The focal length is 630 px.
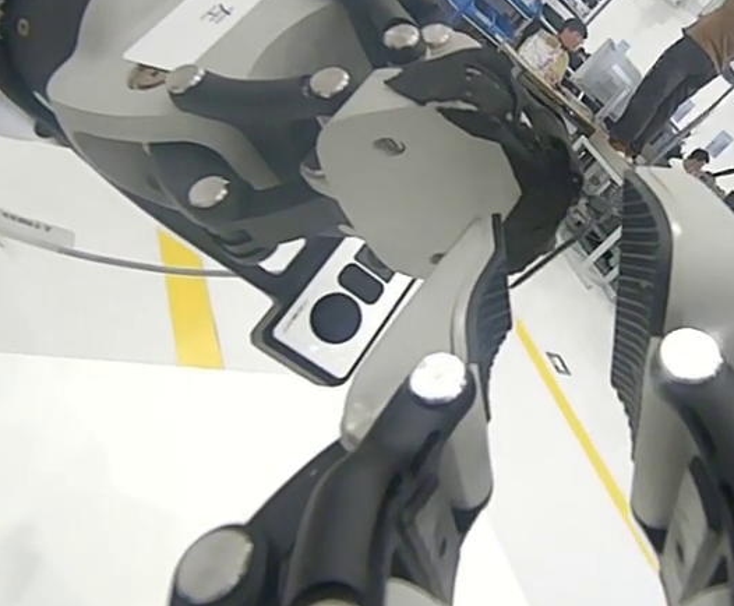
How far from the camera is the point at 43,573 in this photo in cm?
41.5

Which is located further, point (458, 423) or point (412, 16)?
point (412, 16)

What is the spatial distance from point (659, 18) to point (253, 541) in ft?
22.79

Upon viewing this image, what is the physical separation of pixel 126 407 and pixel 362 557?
1.525 ft

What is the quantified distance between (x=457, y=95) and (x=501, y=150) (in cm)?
1.4

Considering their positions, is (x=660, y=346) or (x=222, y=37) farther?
(x=222, y=37)

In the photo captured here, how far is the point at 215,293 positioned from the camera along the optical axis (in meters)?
1.75

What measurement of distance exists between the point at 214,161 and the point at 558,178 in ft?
0.26

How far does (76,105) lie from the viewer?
160mm

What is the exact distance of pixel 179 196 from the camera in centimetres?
15.3

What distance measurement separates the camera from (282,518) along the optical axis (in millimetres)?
83

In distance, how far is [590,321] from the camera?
336.2 cm

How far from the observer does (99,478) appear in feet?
1.53

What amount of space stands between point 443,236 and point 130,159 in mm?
79

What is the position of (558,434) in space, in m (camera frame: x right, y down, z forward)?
(0.715, 0.488, 2.288)

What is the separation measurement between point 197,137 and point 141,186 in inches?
1.27

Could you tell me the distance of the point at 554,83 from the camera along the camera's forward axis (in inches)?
154.68

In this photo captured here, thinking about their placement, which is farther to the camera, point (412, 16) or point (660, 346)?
point (412, 16)

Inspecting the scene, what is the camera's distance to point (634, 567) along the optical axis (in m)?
2.01

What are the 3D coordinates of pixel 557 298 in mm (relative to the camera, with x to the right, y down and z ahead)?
(1039, -23, 3299)

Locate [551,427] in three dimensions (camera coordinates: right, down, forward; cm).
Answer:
(69.4, 46.5, 230.7)
